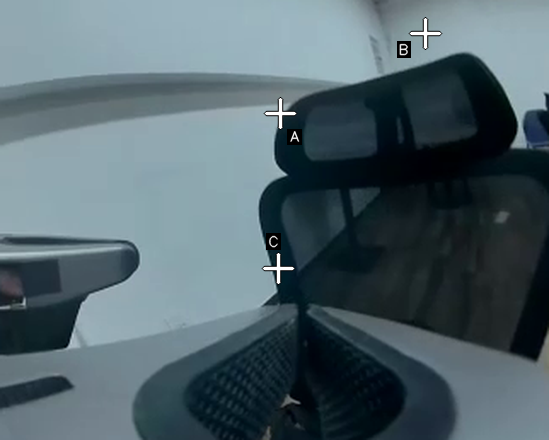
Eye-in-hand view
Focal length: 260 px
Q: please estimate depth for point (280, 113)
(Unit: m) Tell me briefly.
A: The depth is 1.72 m.
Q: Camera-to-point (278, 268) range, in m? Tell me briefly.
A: The camera is 0.51 m from point (278, 268).
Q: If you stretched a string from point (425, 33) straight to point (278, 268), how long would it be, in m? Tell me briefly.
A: Roughly 4.16 m.
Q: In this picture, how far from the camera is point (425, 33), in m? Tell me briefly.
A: I'd estimate 2.76 m.
